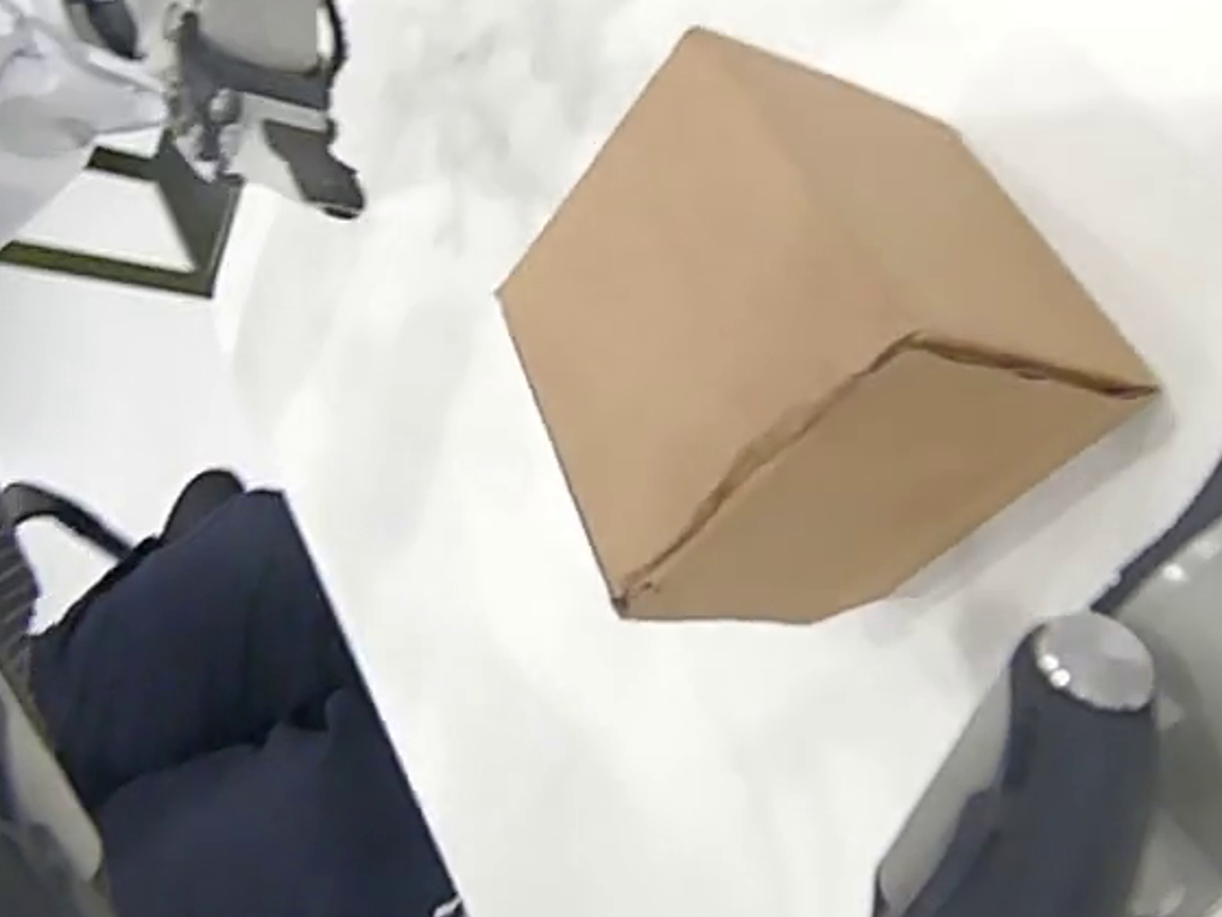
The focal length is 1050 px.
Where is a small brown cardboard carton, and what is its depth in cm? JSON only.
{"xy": [797, 337], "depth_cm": 17.2}
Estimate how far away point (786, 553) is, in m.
0.203
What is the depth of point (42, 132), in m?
0.419
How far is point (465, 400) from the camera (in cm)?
41.3
